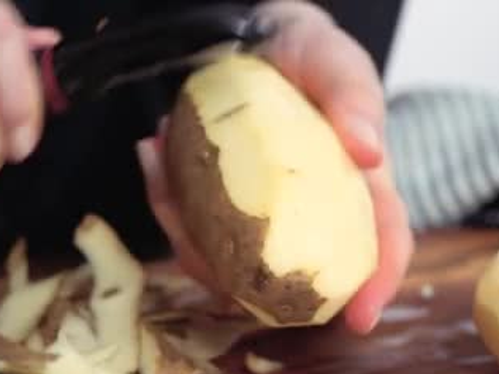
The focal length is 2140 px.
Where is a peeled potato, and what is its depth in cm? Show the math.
Location: (270, 194)
Edge pixels: (206, 67), (330, 317)
Span in the image = √((330 − 206)² + (317 − 67)²) = 279 px
True span ≈ 10.7 cm
Distance from the camera = focal length × true span ÷ span in the image = 2140 × 10.7 ÷ 279 = 82.1 cm
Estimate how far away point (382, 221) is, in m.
0.878
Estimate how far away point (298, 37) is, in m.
0.891
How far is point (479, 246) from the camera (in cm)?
106.3
